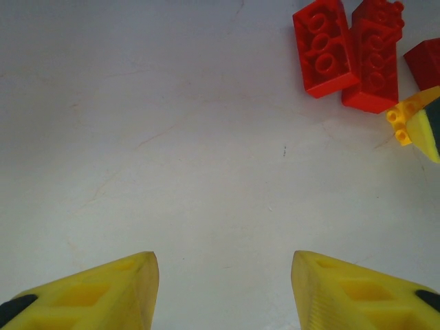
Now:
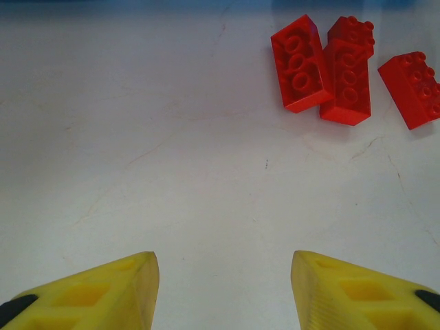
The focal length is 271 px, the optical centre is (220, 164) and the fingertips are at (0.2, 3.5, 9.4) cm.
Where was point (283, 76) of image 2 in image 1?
[305, 57]
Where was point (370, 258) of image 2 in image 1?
[391, 254]
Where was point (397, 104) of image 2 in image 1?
[423, 92]
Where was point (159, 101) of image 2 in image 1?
[172, 80]
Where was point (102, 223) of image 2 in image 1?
[108, 208]
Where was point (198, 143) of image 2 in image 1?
[213, 126]
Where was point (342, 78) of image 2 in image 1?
[368, 62]
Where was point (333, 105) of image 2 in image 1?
[359, 90]
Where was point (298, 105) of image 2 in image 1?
[320, 89]
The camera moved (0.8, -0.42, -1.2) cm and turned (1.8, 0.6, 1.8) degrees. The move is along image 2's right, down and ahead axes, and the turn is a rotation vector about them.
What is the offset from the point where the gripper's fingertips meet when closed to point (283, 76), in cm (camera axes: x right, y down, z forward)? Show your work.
Same point in image 1: (305, 57)
Lens distortion: small
Without the rotation = (305, 57) rotated by (-1.8, -0.6, -1.8) degrees = (298, 65)
Shift in x = 298 − 283 = 15 px
Pixels from centre = 298 − 220 = 78 px
Depth = (focal length × move right − pixels from centre × move ahead) ÷ shift = (271 × 0.8 − 78 × (-1.2)) ÷ 15 = (216.8 − (-93.6)) ÷ 15 = 310.4 ÷ 15 = 20.7 cm
Right of the camera = (x − centre x) × depth ÷ focal length = (283 − 220) × 20.7 ÷ 271 = 4.8 cm
Down from the camera = (y − centre y) × depth ÷ focal length = (76 − 164) × 20.7 ÷ 271 = -6.7 cm
From the fingertips = (right, down, depth) − fingertips = (4.8, -6.7, 20.7) − (0.2, 3.5, 9.4) = (4.6, -10.2, 11.3) cm
Between the fingers? no
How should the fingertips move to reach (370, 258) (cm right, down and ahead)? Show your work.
Same point in image 1: (391, 254)
Lens distortion: small
Without the rotation = (391, 254) rotated by (-1.8, -0.6, -1.8) degrees = (392, 257)
Shift in x = 392 − 370 = 22 px
Pixels from centre = 392 − 220 = 172 px
Depth = (focal length × move right − pixels from centre × move ahead) ÷ shift = (271 × 0.8 − 172 × (-1.2)) ÷ 22 = (216.8 − (-206.4)) ÷ 22 = 423.2 ÷ 22 = 19.2 cm
Right of the camera ≈ 10.8 cm
Down from the camera ≈ 6.7 cm
From the fingertips = (right, down, depth) − fingertips = (10.8, 6.7, 19.2) − (0.2, 3.5, 9.4) = (10.6, 3.2, 9.8) cm
Between the fingers? no
